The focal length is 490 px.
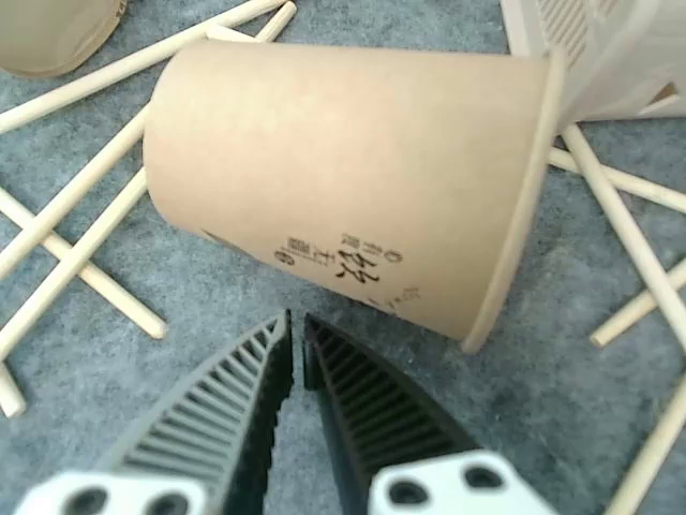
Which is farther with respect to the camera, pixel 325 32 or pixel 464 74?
pixel 325 32

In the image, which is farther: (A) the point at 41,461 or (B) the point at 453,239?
(A) the point at 41,461

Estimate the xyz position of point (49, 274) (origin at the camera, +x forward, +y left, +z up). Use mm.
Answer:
(145, 84, -6)

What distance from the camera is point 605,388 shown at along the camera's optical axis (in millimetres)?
144

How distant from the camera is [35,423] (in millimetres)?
141

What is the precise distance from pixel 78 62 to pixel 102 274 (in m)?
0.070

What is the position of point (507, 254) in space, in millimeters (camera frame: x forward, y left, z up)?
(91, -32, 0)

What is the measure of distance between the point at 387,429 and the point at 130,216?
106 mm

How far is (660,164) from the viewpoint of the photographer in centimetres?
16.0

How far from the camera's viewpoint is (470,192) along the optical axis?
0.092 meters

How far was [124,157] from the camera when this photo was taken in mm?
156

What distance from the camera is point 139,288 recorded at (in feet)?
0.486

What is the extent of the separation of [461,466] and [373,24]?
15.1 cm

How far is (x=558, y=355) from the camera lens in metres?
0.145

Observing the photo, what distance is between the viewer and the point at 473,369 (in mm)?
145

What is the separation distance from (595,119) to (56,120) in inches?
6.86

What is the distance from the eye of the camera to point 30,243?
145mm

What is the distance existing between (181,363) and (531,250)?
4.39 inches

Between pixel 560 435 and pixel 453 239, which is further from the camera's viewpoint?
pixel 560 435

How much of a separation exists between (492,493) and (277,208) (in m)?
0.069

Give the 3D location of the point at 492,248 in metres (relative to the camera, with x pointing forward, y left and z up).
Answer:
(0.092, -0.030, 0.001)
